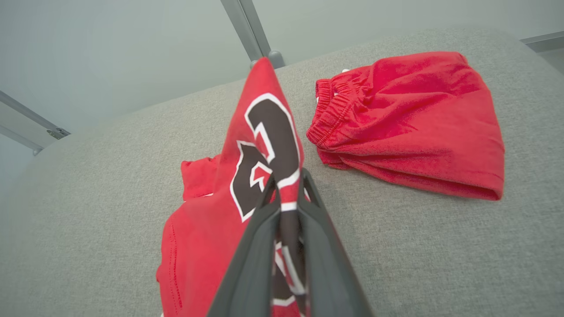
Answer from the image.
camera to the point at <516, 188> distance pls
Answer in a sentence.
From where the picture was taken, the point at <516, 188> is about 6.5 in away.
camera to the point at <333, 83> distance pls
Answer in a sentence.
From where the picture was taken, the point at <333, 83> is about 9.6 in away.
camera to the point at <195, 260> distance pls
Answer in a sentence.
From where the picture was taken, the point at <195, 260> is about 6.4 in away.
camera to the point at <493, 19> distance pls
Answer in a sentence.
From where the picture was taken, the point at <493, 19> is about 20.9 in away.
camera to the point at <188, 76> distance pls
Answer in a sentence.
From where the picture was taken, the point at <188, 76> is about 27.0 in away.
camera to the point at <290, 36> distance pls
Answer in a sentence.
From where the picture was taken, the point at <290, 36> is about 23.1 in away.
